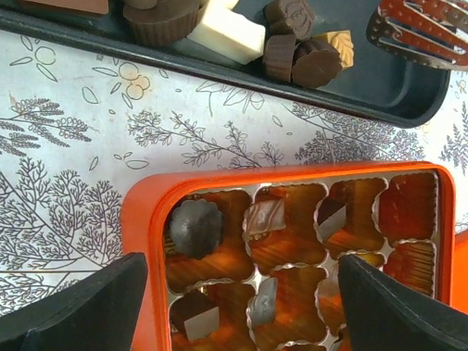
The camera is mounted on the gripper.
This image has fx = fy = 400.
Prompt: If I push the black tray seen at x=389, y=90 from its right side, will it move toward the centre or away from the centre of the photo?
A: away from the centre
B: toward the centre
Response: B

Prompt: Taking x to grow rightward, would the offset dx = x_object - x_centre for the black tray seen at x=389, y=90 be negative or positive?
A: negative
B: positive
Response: B

